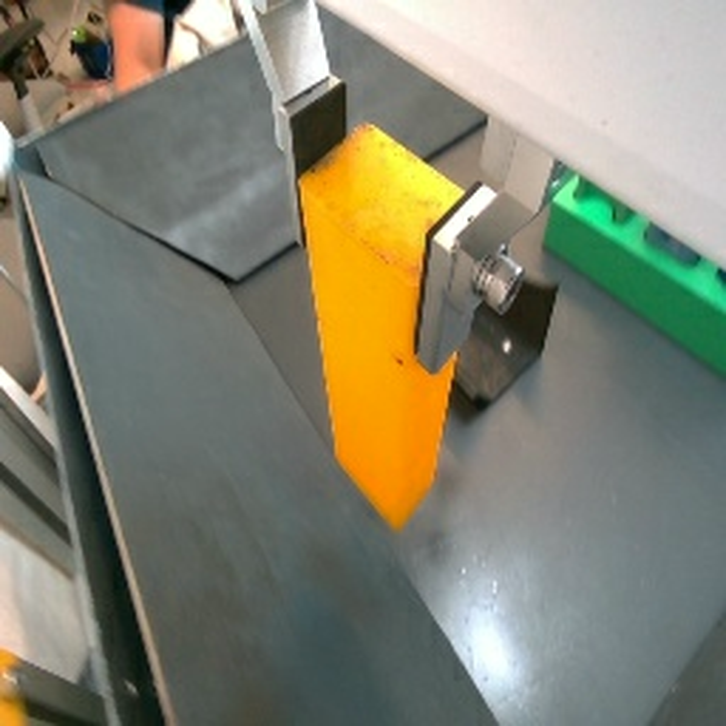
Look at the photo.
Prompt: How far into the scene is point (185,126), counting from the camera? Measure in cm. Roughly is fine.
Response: 54 centimetres

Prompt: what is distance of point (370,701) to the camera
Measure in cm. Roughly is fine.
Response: 25 centimetres

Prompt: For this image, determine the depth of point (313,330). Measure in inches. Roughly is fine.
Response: 20 inches

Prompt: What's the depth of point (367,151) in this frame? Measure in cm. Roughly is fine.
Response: 15 centimetres

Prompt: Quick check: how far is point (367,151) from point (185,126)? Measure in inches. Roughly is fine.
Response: 19 inches

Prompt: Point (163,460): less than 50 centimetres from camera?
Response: yes

